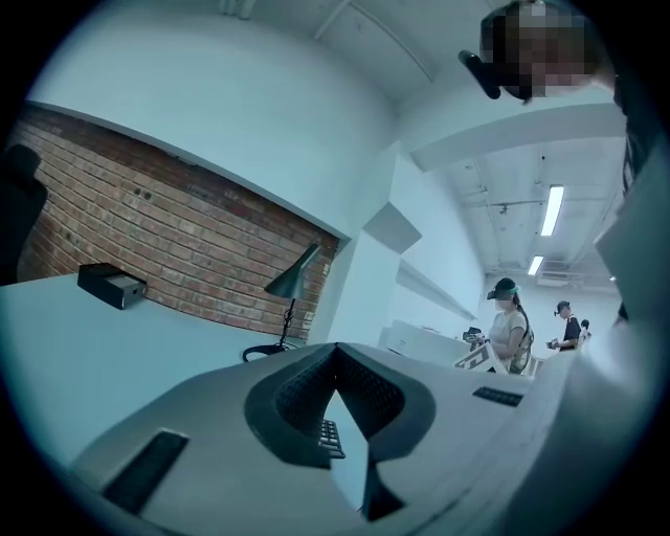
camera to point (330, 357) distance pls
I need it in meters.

0.094 m

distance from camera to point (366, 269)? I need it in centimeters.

88.4 cm

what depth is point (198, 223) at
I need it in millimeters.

579 mm

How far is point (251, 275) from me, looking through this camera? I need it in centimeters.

72.7 cm

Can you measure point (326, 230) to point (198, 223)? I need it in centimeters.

68.1 cm

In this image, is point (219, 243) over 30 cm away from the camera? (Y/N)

Y

